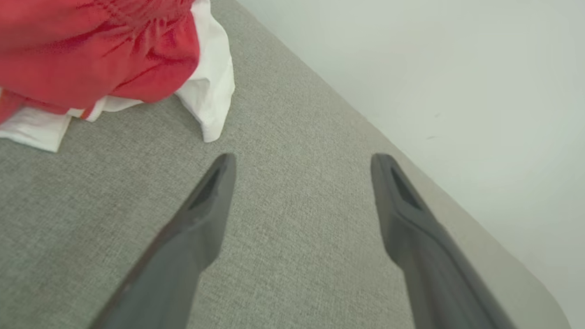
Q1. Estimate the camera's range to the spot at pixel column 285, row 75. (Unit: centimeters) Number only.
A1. 33.8

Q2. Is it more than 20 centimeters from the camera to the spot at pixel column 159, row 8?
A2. no

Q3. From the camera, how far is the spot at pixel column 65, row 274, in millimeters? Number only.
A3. 143

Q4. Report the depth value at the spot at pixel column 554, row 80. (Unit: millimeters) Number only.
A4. 531

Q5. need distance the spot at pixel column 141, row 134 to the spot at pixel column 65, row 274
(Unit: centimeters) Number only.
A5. 7.7

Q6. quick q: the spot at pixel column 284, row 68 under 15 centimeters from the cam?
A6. no

